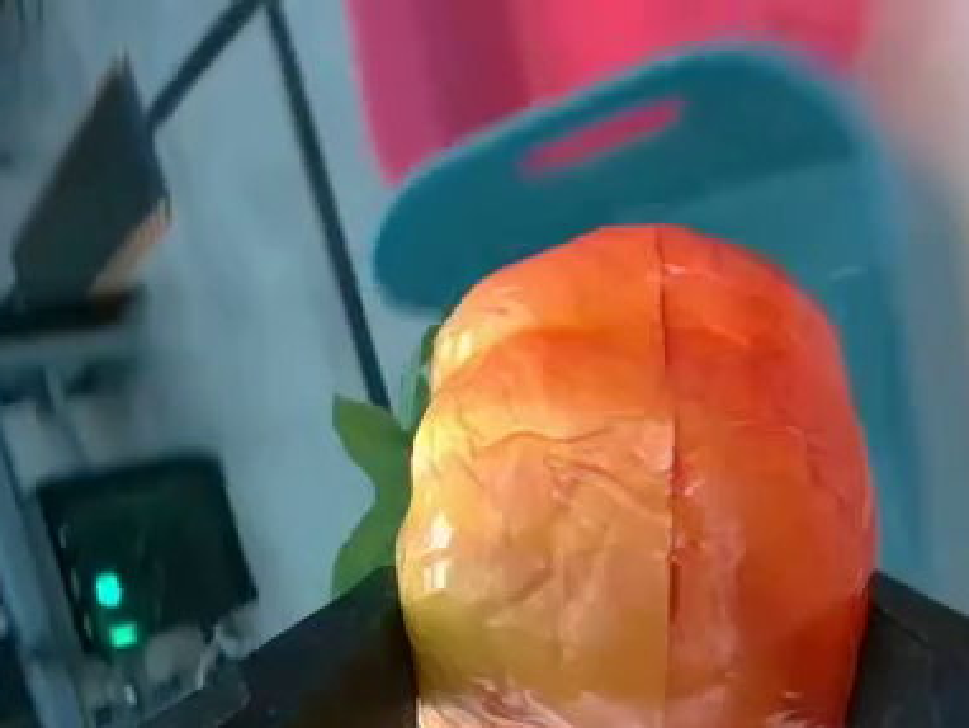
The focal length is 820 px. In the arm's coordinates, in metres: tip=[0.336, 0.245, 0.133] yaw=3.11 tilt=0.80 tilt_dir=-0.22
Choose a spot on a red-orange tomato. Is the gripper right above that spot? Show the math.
Red-orange tomato: pixel (635, 518)
Where the gripper would land: (627, 608)
Error right in the image ≈ 0.015 m
Error up in the image ≈ 0.018 m
Image right, in the arm's axes = (cos(yaw), sin(yaw)) = (cos(3.11), sin(3.11)) = (-1.000, 0.032)
Image up, in the arm's axes = (-sin(yaw), cos(yaw)) = (-0.032, -1.000)
Move = error right · image right + error up · image up = 0.015 · (-1.000, 0.032) + 0.018 · (-0.032, -1.000) = (-0.016, -0.018) m
Target = tip + move = (0.336, 0.245) + (-0.016, -0.018) = (0.320, 0.227) m
Length of the move = √((-0.016)² + (-0.018)²) = 0.024 m
Lined up (within 0.02 m)? 0.024 ≥ 0.02, so no
